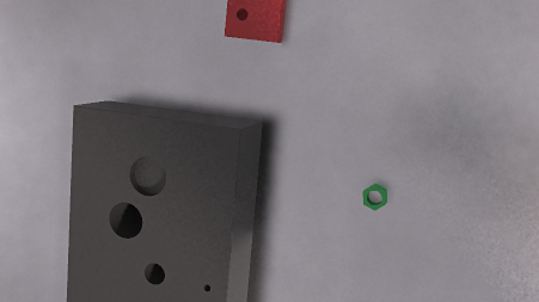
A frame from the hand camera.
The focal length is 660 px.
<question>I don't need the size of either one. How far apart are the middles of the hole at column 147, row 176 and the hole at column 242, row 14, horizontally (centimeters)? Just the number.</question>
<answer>10.3</answer>
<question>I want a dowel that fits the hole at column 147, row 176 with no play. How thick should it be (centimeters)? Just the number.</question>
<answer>2.3</answer>
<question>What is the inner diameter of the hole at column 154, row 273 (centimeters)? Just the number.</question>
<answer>1.3</answer>
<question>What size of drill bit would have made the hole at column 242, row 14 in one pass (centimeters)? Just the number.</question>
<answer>0.7</answer>
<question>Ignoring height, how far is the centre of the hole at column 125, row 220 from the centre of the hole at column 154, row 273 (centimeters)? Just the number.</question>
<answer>3.5</answer>
